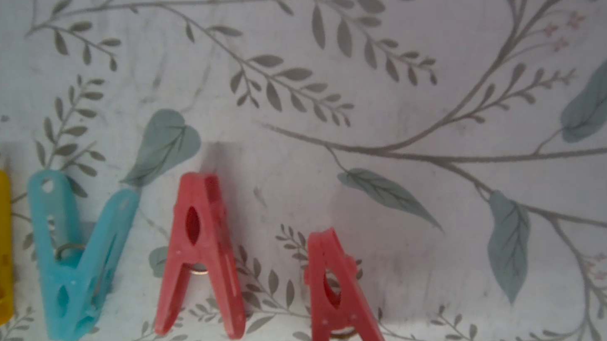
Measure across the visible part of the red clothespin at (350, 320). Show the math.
True size ≈ 1.9 cm
Edge pixels: (312, 336), (371, 312)
Size in pixels = √((371 − 312)² + (336 − 312)²) = 64 px
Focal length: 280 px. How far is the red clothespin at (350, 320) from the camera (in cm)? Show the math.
Depth = focal length × true size ÷ size in pixels = 280 × 1.9 ÷ 64 = 8.3 cm
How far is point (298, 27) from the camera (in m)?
0.09
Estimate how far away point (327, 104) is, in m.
0.10
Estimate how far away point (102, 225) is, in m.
0.09
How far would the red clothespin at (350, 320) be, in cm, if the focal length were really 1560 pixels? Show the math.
Depth = focal length × true size ÷ size in pixels = 1560 × 1.9 ÷ 64 = 46.3 cm
